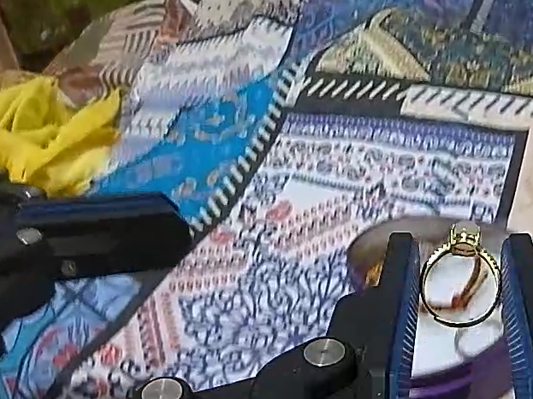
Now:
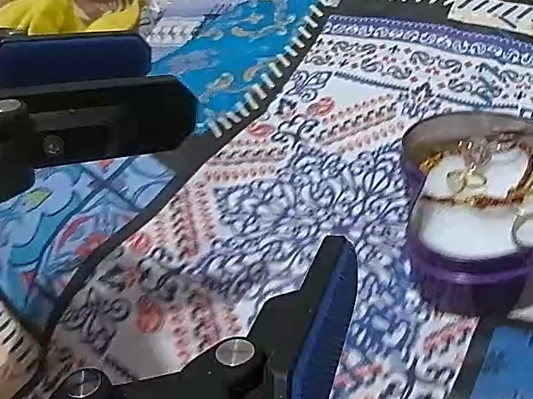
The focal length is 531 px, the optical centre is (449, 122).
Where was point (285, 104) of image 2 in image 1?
[246, 210]
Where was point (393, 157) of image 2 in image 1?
[348, 261]
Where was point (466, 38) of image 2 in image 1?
[419, 133]
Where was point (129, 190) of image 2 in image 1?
[99, 301]
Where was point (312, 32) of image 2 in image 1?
[271, 133]
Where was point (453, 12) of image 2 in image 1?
[406, 106]
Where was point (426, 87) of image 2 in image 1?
[380, 187]
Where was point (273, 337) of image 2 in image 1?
on the gripper
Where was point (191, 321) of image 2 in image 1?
out of view
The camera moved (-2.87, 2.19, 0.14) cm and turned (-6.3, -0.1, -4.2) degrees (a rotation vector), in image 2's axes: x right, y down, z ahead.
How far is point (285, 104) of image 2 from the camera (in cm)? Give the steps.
Same point in image 1: (246, 210)
Lens distortion: too large to triangulate
Depth ≈ 31.2 cm
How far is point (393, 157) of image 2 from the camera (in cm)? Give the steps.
Same point in image 1: (348, 261)
Lens distortion: too large to triangulate
Depth ≈ 28.4 cm
